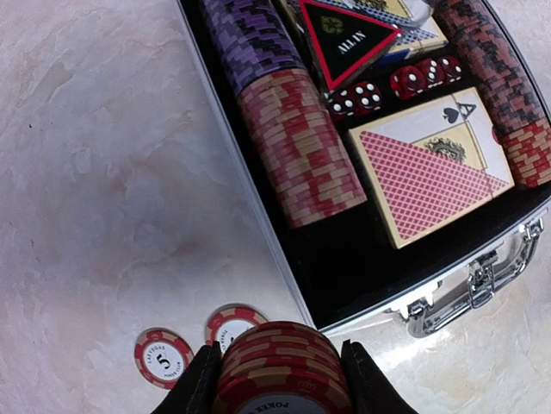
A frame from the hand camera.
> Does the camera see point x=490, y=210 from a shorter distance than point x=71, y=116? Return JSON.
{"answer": true}
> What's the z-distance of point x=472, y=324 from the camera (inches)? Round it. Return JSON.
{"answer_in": 6}
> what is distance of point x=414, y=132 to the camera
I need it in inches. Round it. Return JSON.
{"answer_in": 6}
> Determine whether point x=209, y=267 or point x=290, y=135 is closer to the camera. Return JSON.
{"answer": "point x=290, y=135"}
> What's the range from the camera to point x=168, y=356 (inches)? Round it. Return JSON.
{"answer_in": 6}
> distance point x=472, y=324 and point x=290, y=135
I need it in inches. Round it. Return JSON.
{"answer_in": 7}
